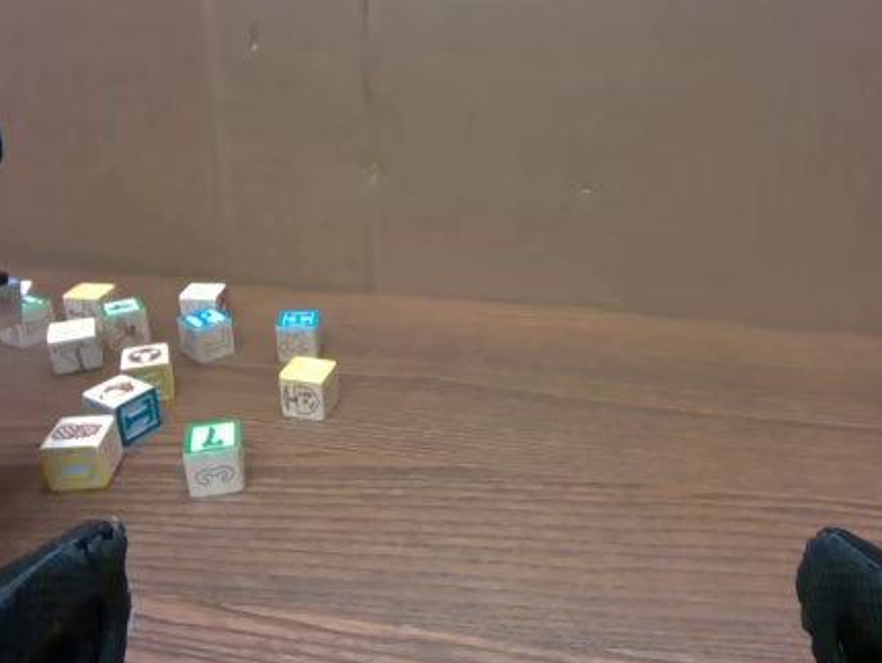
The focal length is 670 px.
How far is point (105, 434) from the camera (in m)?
0.376
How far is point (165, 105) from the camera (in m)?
0.597
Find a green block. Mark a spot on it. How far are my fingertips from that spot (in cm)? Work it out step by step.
Where the fingertips would meet: pixel (480, 560), depth ≈ 9.5 cm
Green block: pixel (212, 458), depth ≈ 36.8 cm
Ahead = object depth − fingertip depth = 36.8 − 9.5 = 27.3 cm
Right of the fingertips ≈ -15.0 cm
Down from the fingertips ≈ 4.5 cm
Distance = √(ahead² + right² + down²) = √(27.3² + (-15.0)² + 4.5²) = 31.5 cm
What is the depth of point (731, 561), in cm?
34.9
